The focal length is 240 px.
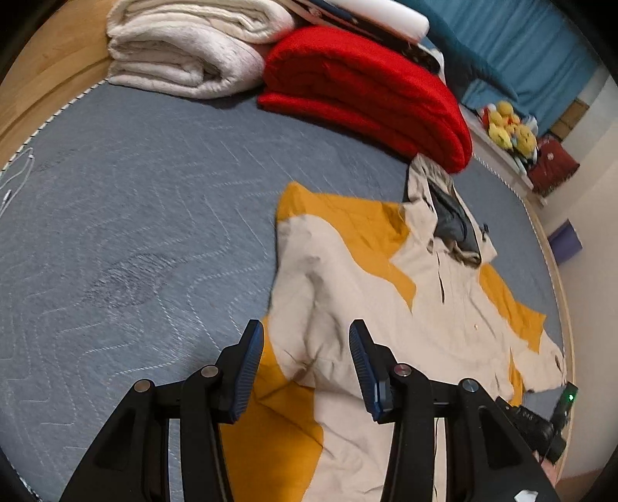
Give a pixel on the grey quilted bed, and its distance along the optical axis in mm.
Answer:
(135, 216), 268 mm

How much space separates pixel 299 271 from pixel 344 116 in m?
0.418

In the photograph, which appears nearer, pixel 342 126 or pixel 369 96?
pixel 369 96

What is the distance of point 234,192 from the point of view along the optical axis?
34.1cm

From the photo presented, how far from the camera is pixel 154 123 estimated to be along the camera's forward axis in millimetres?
367

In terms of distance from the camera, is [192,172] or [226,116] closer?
[192,172]

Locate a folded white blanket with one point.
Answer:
[193,46]

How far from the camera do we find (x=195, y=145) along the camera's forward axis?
1.201ft

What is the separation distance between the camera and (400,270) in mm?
321

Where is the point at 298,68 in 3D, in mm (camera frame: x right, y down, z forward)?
(-19, -407, 379)

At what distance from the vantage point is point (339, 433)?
0.653ft

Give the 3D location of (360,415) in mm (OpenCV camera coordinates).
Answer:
(58, 171, 220)

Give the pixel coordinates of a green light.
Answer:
[570,397]

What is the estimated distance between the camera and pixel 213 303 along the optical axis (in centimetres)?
25.5

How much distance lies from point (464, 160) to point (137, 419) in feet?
2.320

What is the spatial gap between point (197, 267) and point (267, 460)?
0.236 meters

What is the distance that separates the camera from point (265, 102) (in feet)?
1.540

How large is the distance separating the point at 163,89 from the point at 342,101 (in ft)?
1.533

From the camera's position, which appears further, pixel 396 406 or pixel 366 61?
pixel 366 61

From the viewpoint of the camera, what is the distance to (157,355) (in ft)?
0.672

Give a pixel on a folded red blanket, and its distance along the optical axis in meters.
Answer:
(371, 89), 0.392 meters
